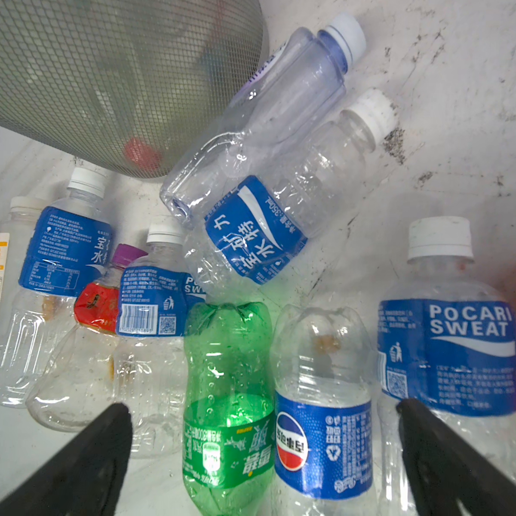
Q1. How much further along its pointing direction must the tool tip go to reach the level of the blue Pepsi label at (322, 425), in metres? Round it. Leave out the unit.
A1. 0.03

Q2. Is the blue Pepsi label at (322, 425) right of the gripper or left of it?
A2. right

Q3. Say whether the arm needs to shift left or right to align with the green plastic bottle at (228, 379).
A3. left

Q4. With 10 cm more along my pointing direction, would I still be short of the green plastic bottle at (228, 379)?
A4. nope

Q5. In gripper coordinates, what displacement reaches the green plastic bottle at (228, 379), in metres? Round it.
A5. left by 0.02, then down by 0.06, then forward by 0.07

